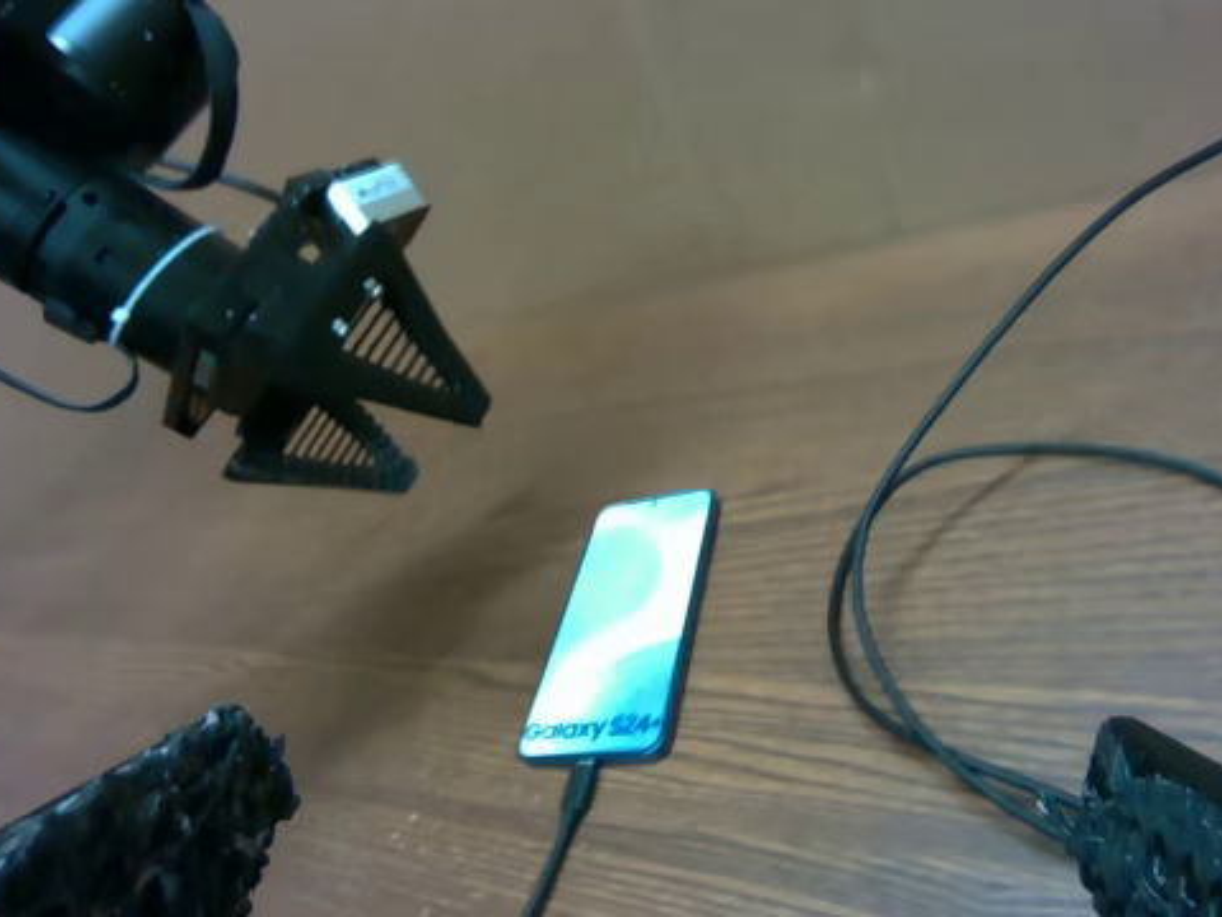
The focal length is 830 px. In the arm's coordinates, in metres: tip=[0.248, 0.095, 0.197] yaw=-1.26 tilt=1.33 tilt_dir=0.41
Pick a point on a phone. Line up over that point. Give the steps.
Phone: at (604, 711)
Spot straight below the gripper: below the image
Offset right in the image ≈ -0.123 m
Offset up in the image ≈ 0.161 m
Image right, in the arm's axes = (cos(yaw), sin(yaw)) = (cos(-1.26), sin(-1.26)) = (0.306, -0.952)
Image up, in the arm's axes = (-sin(yaw), cos(yaw)) = (0.952, 0.306)
Move = offset right · image right + offset up · image up = -0.123 · (0.306, -0.952) + 0.161 · (0.952, 0.306) = (0.116, 0.166) m
Target = tip + move = (0.248, 0.095) + (0.116, 0.166) = (0.364, 0.261) m
Distance to move = √(0.116² + 0.166²) = 0.203 m
Lined up already (within 0.02 m)? 0.203 ≥ 0.02, so no
